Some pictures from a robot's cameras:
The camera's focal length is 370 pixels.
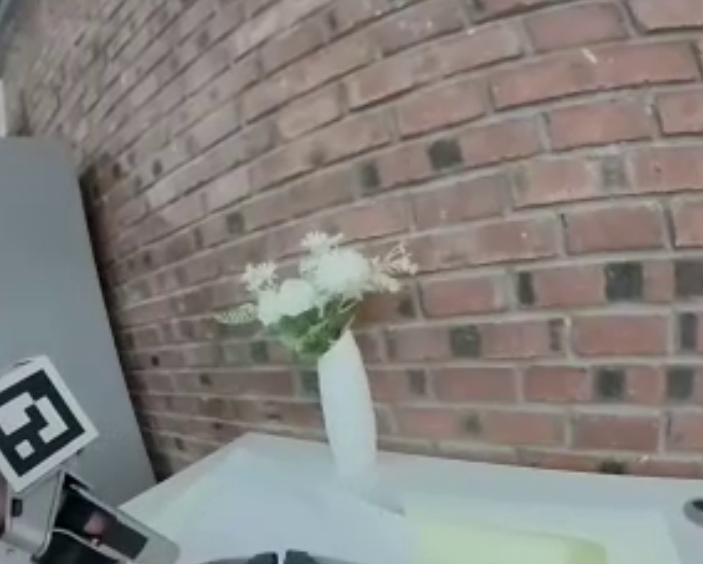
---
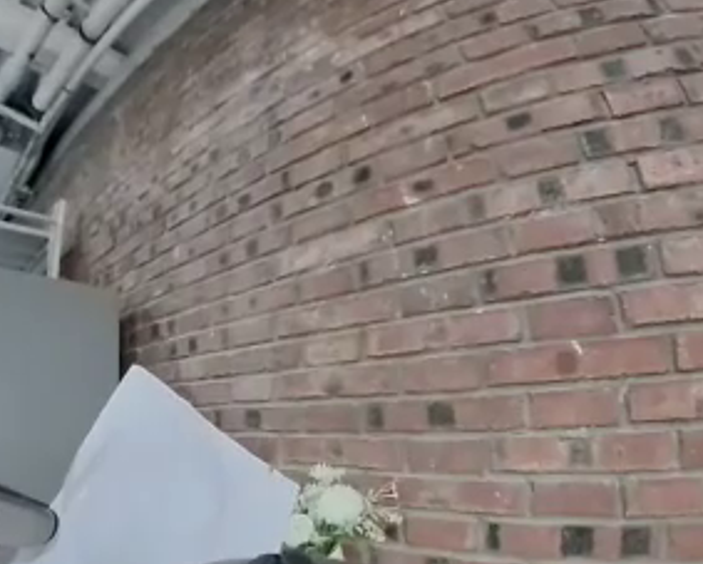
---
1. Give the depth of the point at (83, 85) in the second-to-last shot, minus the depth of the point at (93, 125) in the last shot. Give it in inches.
-24.8in
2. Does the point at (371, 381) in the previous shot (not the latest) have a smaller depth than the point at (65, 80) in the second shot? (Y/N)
Y
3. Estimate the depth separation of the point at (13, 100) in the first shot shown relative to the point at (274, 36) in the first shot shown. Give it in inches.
20.7in
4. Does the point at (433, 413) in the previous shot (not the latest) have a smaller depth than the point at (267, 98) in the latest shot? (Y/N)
Y
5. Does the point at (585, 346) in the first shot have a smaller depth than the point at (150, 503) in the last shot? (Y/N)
N
